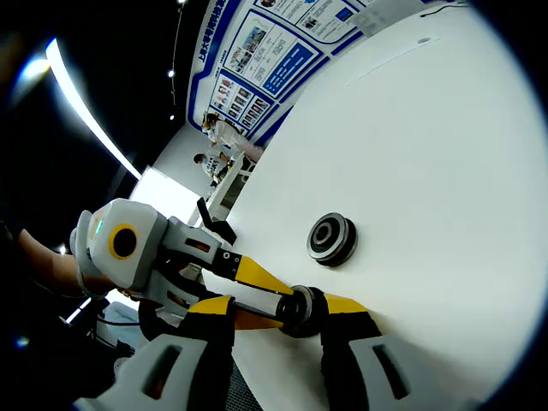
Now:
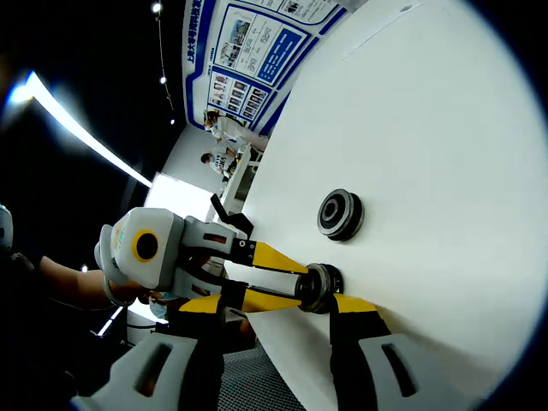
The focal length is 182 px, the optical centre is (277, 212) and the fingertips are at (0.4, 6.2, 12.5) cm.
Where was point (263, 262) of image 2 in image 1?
[246, 278]
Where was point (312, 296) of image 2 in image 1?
[296, 318]
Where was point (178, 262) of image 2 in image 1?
[155, 264]
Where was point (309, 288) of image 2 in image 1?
[293, 310]
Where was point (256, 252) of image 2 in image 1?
[240, 266]
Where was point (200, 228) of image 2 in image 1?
[184, 231]
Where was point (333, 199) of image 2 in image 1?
[327, 223]
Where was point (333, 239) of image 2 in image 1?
[322, 263]
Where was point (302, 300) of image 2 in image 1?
[284, 322]
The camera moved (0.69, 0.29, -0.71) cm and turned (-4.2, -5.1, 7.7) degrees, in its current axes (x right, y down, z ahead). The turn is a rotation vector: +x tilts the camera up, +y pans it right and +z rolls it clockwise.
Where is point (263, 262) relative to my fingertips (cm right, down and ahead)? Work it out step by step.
Match in image 1: (246, 278)
Lens distortion: small
Corrected for the turn = (246, 278) rotated by (4.2, 5.1, -7.7) degrees = (271, 265)
Disparity in x = 271 - 263 = 8 px, too small to triangulate
Depth ~ 14.1 cm
Right of the camera = (x - centre x) * depth / focal length = (263 - 277) * 14.1 / 182 = -1.1 cm
Down from the camera = (y - centre y) * depth / focal length = (262 - 212) * 14.1 / 182 = 3.9 cm
From the fingertips = (right, down, depth) - fingertips = (-1.1, 3.9, 14.1) - (0.4, 6.2, 12.5) = (-1.5, -2.3, 1.6) cm
Between the fingers? no
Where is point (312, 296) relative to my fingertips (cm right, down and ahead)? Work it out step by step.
Match in image 1: (296, 318)
Lens distortion: large, but it mostly cancels out here
Corrected for the turn = (296, 318) rotated by (4.2, 5.1, -7.7) degrees = (324, 298)
Disparity in x = 324 - 312 = 12 px
Pixels from centre = 324 - 277 = 47 px
Depth = (focal length * move right - pixels from centre * move ahead) / disparity = (182 * 0.69 - 47 * (-0.71)) / 12 = (125.58 - (-33.37)) / 12 = 158.95 / 12 = 13.2 cm
Right of the camera ~ 2.8 cm
Down from the camera ~ 6.7 cm
From the fingertips = (right, down, depth) - fingertips = (2.8, 6.7, 13.2) - (0.4, 6.2, 12.5) = (2.4, 0.5, 0.7) cm
Between the fingers? maybe
